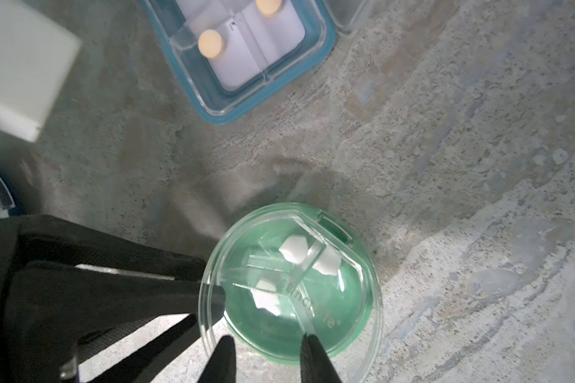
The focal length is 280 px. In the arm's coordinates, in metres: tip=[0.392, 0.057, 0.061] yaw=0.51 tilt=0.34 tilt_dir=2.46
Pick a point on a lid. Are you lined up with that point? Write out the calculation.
Lid: pixel (292, 270)
Spot straight below the gripper: (275, 283)
Offset right in the image: about 0.008 m
Offset up in the image: about 0.007 m
Image right, in the arm's axes = (cos(yaw), sin(yaw)) = (cos(0.51), sin(0.51)) = (0.873, 0.488)
Image up, in the arm's axes = (-sin(yaw), cos(yaw)) = (-0.488, 0.873)
Move = offset right * image right + offset up * image up = 0.008 * (0.873, 0.488) + 0.007 * (-0.488, 0.873) = (0.004, 0.010) m
Target = tip + move = (0.392, 0.057) + (0.004, 0.010) = (0.396, 0.067) m
Distance to move = sqrt(0.004^2 + 0.010^2) = 0.011 m
Lined up (within 0.02 m)? 0.011 < 0.02, so yes
